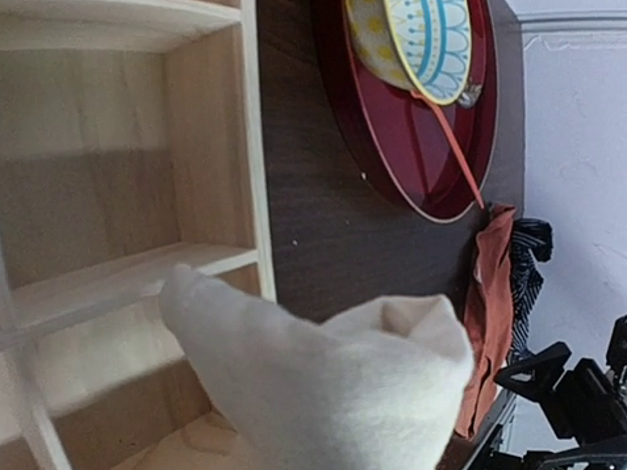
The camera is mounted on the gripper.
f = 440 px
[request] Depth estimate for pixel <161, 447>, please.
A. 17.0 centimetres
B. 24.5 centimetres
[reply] A.
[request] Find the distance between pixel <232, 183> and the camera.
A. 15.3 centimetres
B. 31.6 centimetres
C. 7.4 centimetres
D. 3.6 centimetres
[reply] A.
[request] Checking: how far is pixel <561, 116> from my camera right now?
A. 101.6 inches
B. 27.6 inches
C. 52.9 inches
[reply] B.
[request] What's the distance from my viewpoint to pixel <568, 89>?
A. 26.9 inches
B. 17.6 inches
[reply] A.
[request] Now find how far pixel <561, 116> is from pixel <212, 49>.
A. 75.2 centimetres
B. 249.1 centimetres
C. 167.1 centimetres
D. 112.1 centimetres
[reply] A.
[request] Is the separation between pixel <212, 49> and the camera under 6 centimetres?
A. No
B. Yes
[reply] A.
